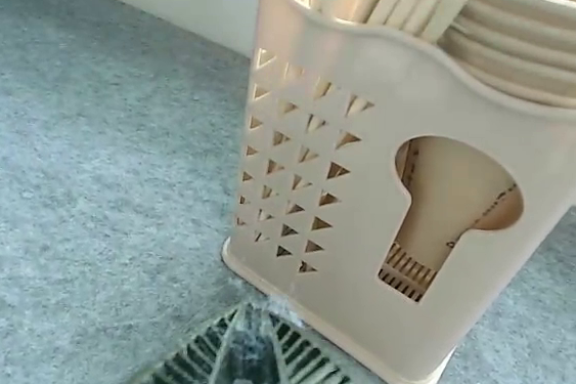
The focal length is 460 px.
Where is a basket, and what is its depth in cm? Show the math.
Location: (354, 187)
Endpoints: (242, 143), (523, 263)
Size in the image = sqrt((523 - 242)**2 + (263 - 143)**2) = 306 px
Physical size ~ 13.4 cm
Distance = focal length * physical size / size in the image = 460 * 13.4 / 306 = 20.1 cm
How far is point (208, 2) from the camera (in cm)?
51.5
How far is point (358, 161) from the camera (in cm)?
18.9
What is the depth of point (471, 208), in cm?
17.5
